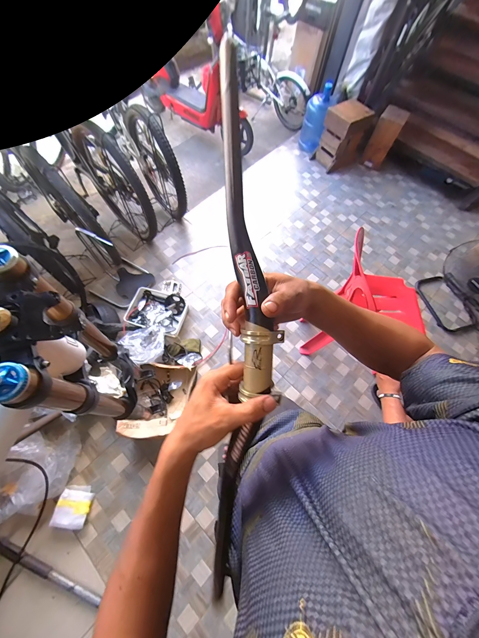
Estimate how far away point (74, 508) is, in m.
1.093
